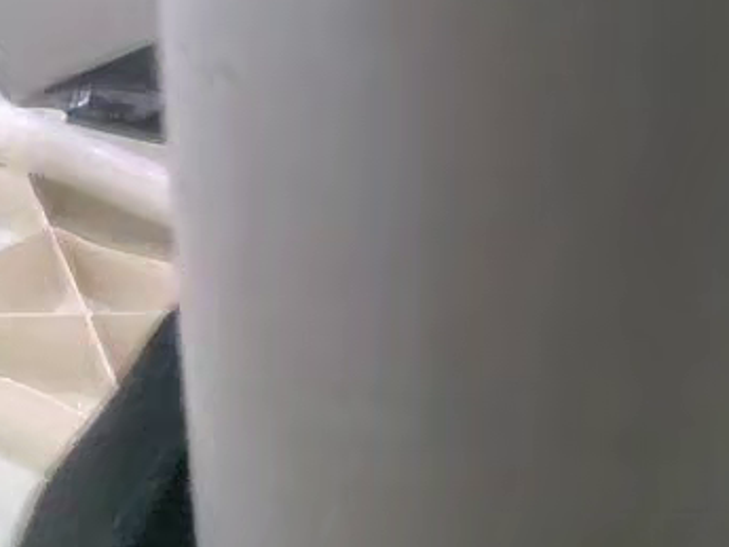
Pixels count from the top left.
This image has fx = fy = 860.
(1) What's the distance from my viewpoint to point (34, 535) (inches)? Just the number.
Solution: 2.4
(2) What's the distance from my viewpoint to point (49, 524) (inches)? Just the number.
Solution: 2.4
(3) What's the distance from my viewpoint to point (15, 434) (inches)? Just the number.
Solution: 11.4
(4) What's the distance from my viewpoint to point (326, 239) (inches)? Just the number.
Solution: 1.8
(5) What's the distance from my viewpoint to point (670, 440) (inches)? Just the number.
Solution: 1.9
